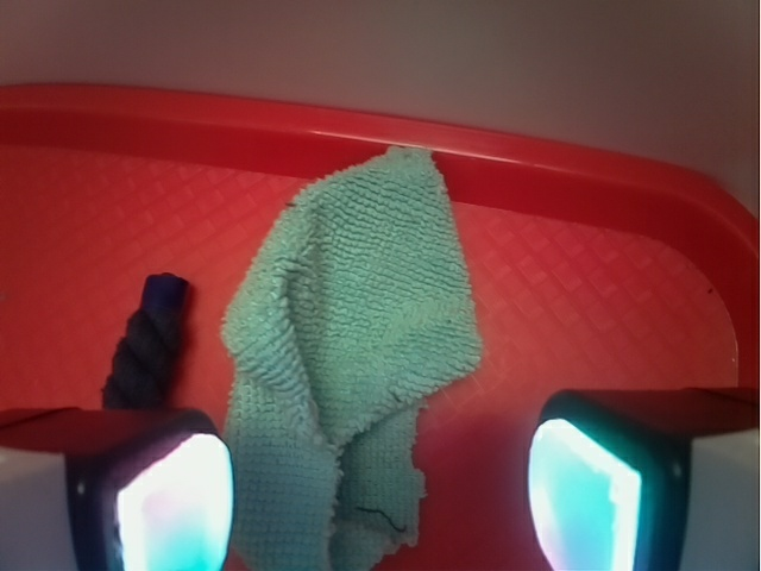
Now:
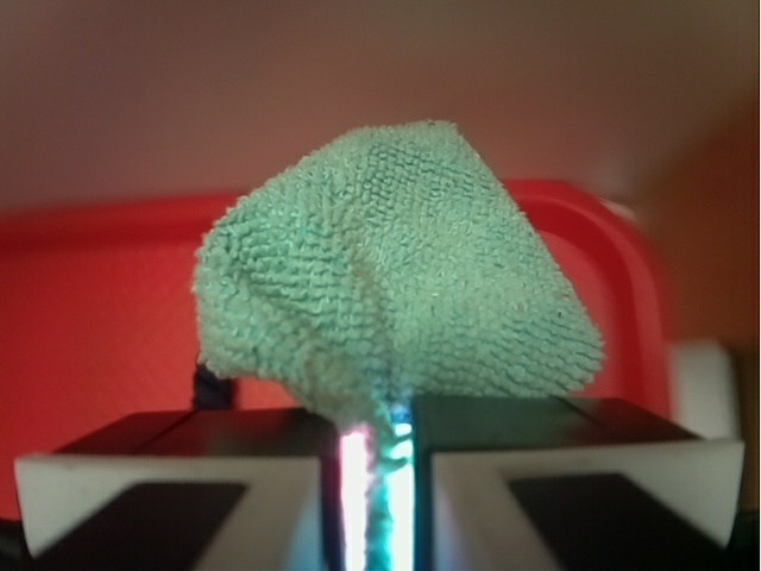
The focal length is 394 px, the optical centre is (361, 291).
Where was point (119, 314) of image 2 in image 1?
[71, 251]
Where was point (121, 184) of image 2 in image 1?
[114, 78]
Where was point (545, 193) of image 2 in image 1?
[692, 202]
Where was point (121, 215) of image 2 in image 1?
[105, 119]
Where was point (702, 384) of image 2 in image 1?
out of view
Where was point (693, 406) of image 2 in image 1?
out of view
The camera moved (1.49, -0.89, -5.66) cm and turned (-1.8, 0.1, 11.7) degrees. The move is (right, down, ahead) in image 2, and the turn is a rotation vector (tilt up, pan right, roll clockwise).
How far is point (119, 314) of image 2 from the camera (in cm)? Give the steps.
Match in image 1: (71, 251)
Lens distortion: too large to triangulate
Depth: about 19.5 cm
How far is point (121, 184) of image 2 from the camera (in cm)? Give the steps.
Match in image 1: (114, 78)
Lens distortion: too large to triangulate
Depth: about 18.8 cm
